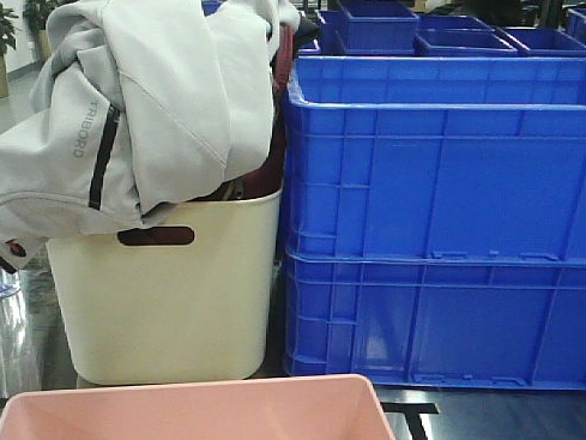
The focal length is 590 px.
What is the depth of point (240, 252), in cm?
60.6
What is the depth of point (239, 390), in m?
0.536
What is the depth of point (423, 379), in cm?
68.3
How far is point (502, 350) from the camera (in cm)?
67.0
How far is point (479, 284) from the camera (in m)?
0.631
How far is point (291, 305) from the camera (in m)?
0.676
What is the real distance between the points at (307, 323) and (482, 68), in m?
0.454
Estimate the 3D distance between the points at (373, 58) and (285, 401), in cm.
52.0
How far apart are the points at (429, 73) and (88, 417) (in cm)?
64.4
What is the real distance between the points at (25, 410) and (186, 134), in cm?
28.1
